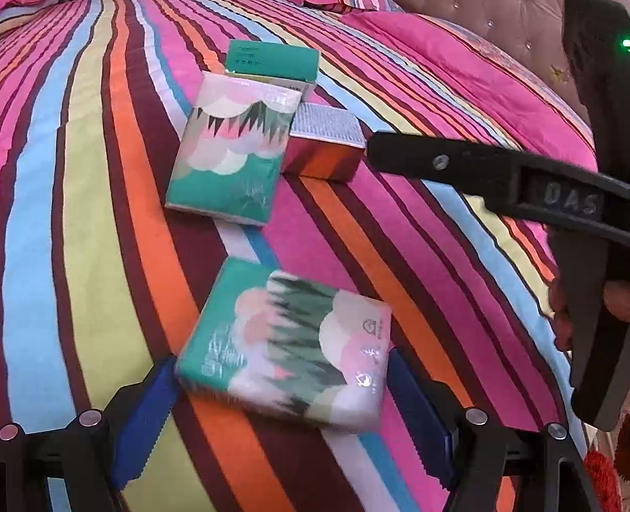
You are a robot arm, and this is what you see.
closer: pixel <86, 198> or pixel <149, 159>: Pixel <86, 198>
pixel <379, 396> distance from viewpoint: 10.0 centimetres
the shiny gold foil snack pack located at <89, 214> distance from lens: Not in the image
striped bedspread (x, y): <27, 231>
